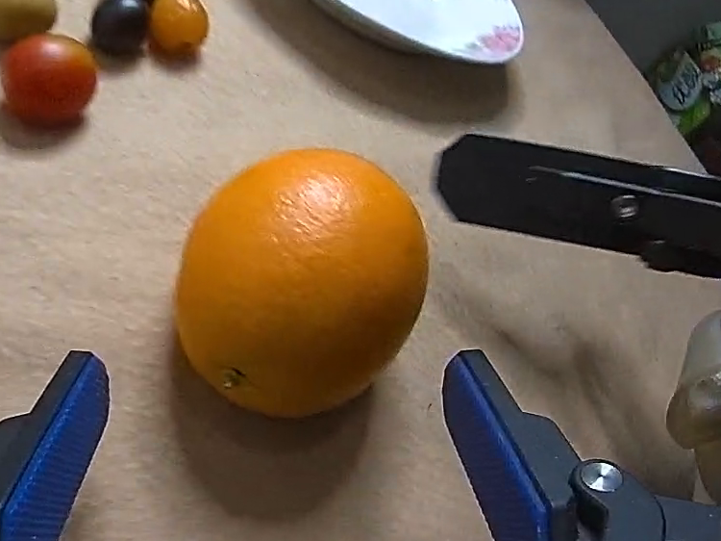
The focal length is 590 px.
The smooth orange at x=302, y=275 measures 6.4cm across.
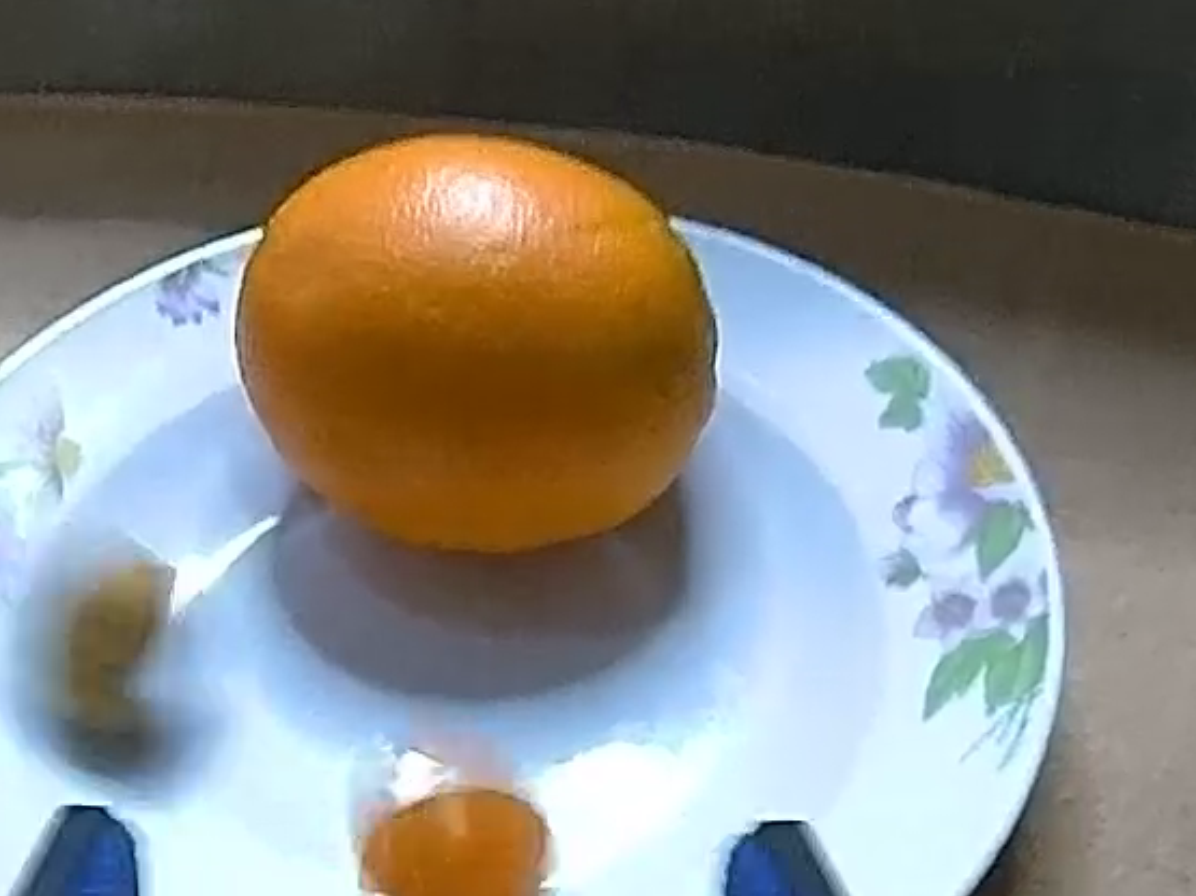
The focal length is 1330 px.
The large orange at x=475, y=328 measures 7.2cm across.
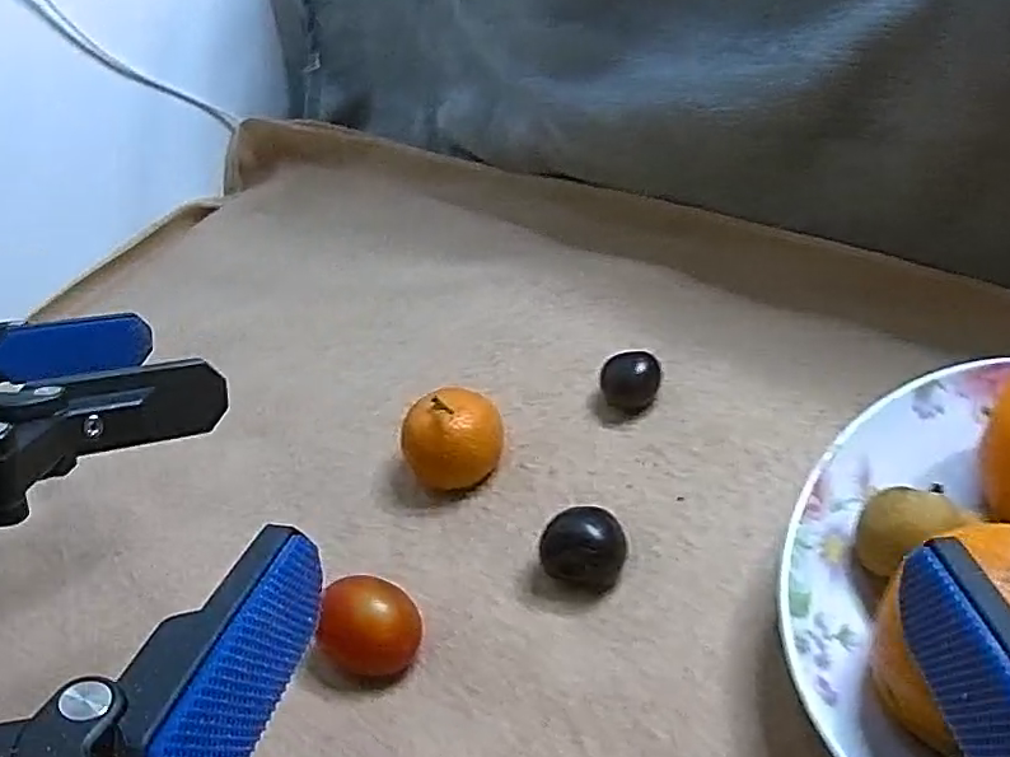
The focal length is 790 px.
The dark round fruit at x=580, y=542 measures 2.6cm across.
